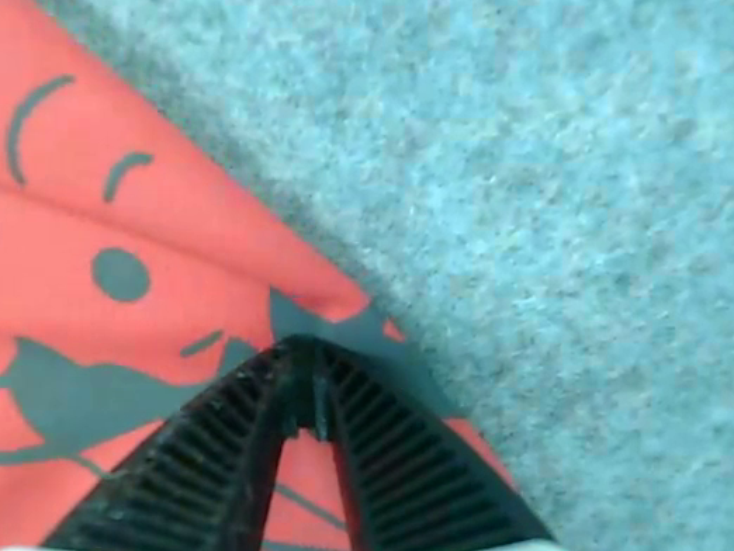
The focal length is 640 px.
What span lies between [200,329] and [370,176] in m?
0.045

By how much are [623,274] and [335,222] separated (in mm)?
52

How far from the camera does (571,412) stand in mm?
129

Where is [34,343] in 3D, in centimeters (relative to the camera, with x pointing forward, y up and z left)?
(12.3, -1.4, 6.6)

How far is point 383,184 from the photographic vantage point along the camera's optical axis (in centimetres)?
10.9

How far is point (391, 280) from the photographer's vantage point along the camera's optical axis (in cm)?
11.7

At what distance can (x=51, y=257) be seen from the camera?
0.117m

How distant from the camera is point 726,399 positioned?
0.128 m

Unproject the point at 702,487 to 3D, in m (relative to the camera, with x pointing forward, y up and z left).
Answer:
(0.137, -0.044, -0.070)

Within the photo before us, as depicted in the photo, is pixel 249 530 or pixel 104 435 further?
pixel 104 435

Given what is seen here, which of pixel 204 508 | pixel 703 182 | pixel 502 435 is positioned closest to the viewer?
pixel 204 508

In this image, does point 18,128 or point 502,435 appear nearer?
point 18,128

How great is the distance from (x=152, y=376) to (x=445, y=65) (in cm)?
8.1

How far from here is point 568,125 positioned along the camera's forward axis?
0.347ft

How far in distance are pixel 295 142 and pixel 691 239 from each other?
0.229ft

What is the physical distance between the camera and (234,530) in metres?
0.090

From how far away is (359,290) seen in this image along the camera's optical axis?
0.117 m
